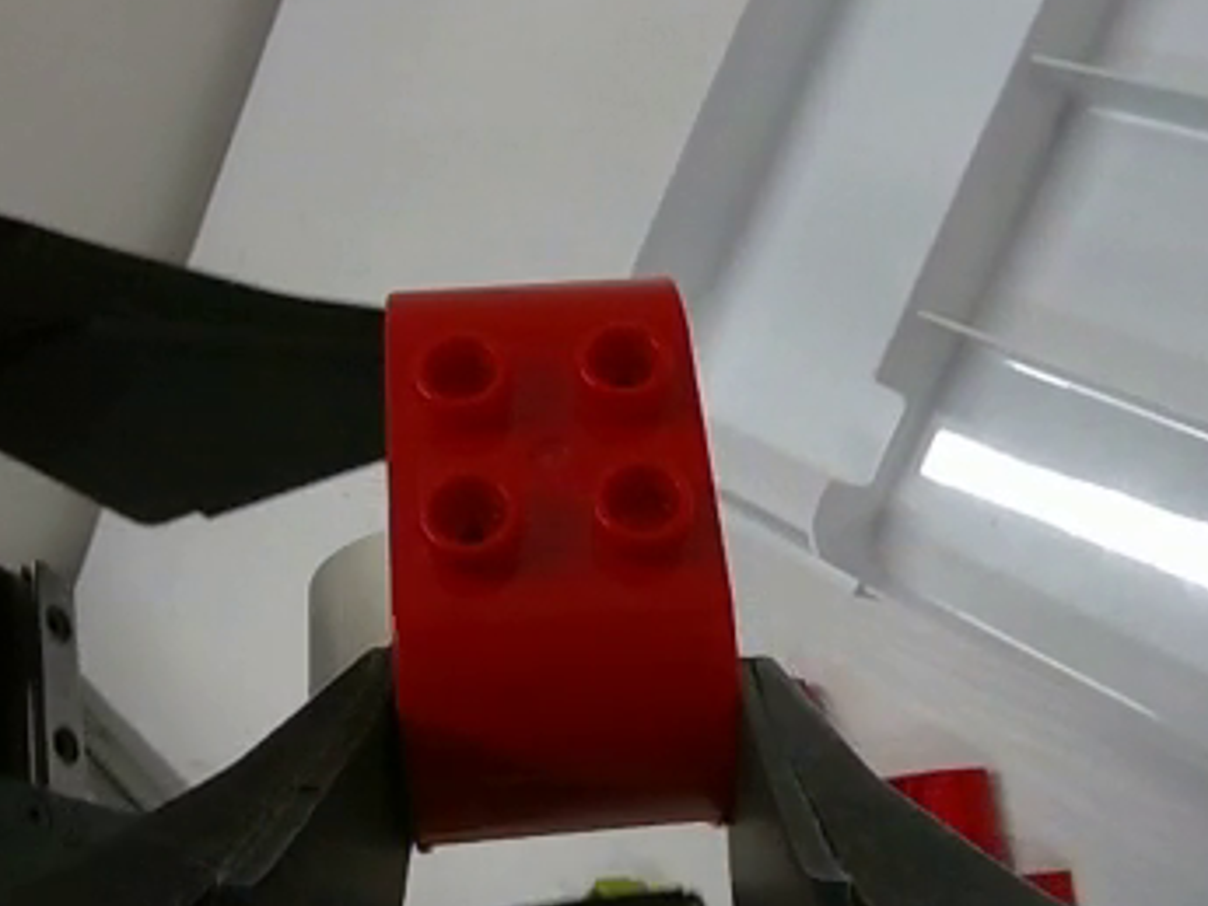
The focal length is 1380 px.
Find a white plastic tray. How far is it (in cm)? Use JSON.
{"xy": [1181, 229], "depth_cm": 39.1}
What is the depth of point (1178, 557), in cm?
37.8
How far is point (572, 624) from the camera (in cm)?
12.7
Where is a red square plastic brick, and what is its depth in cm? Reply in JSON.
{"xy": [561, 568], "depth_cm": 12.9}
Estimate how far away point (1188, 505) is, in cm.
37.9
